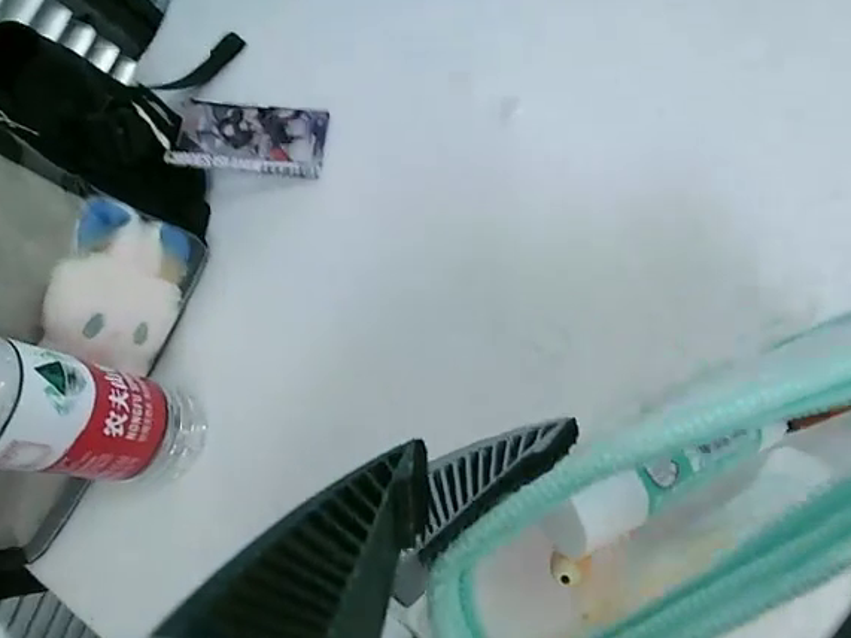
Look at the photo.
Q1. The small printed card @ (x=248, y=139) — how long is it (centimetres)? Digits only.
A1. 9.3

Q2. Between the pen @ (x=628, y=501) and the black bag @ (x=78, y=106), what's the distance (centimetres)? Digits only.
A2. 38.3

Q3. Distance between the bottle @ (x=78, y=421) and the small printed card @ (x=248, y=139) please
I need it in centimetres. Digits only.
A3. 20.8

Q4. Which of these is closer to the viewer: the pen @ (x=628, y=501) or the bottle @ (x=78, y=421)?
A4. pen

